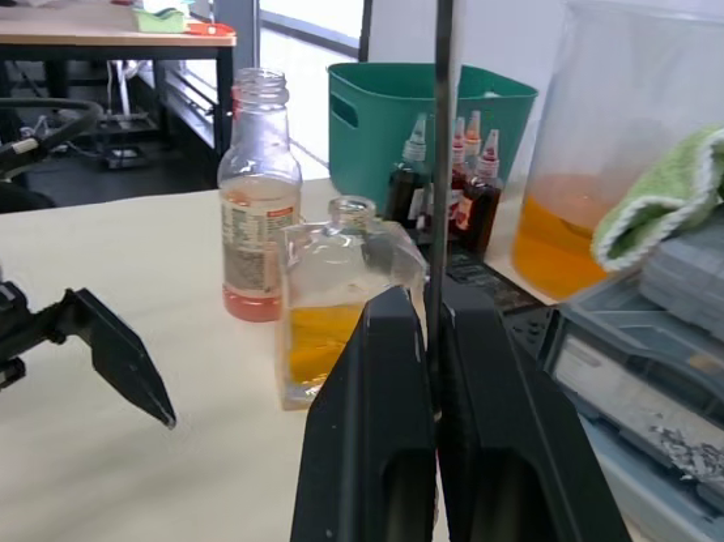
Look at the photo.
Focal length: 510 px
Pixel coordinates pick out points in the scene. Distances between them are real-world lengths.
How far apart, point to point, are the spot at pixel column 328, row 400 and the spot at pixel column 597, row 64? 44.2 cm
Estimate the true distance between the spot at pixel column 637, row 56 and the spot at pixel column 277, row 191. 29.6 cm
The spot at pixel column 597, row 64 is how far from the camera? 41.6 cm
Which of the spot at pixel column 13, row 341 and the spot at pixel column 637, row 56 is at the greater distance from the camera? The spot at pixel column 637, row 56
distance camera the spot at pixel column 209, row 427 32.8 cm
Tell me how far into the scene the spot at pixel column 277, row 191 sits, measured from the camera. 37.4 cm
